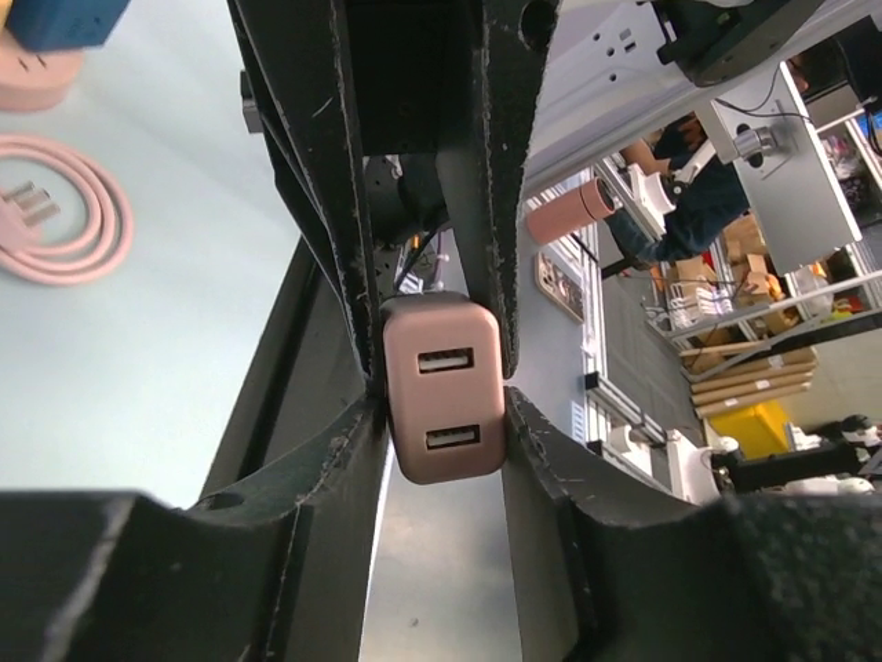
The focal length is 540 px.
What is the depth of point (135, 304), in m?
0.387
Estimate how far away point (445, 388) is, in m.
0.122
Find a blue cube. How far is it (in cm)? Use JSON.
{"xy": [44, 26], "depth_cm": 34.5}
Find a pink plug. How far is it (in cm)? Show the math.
Location: (25, 206)
Edge pixels: (29, 182), (29, 248)
Size in pixels = 248 - 182 = 66 px
True size ≈ 4.0 cm
Depth = focal length · true size / size in pixels = 540 · 4.0 / 66 = 32.7 cm
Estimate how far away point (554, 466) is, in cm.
8.9
